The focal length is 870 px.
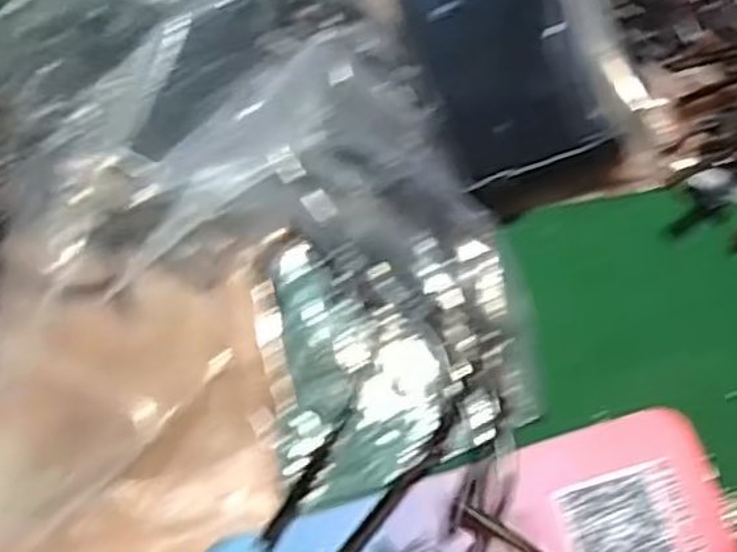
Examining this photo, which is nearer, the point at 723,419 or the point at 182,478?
the point at 723,419

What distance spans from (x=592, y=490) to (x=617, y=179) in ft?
0.464

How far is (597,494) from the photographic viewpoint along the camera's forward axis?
1.057ft

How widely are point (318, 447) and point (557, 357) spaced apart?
0.338ft

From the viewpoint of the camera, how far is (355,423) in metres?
0.361

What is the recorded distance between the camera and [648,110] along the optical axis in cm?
39.7

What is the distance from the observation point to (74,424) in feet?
1.276

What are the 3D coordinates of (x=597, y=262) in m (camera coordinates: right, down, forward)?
(0.100, -0.005, 0.362)

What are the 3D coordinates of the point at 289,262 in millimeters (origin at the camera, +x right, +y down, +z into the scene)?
(-32, -6, 398)

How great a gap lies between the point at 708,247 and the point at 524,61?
0.120m

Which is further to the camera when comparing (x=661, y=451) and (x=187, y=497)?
(x=187, y=497)

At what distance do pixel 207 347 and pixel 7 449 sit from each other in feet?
0.286

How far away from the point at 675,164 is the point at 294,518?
22.3 cm

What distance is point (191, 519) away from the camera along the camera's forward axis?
1.181ft

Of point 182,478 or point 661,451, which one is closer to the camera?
point 661,451

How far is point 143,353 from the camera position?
399mm

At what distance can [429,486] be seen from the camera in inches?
13.44

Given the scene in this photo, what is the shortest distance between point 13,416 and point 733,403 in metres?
0.296

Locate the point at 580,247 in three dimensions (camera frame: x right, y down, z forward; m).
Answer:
(0.094, -0.012, 0.365)

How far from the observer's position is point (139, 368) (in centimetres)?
39.6

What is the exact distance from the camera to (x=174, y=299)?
1.336 ft
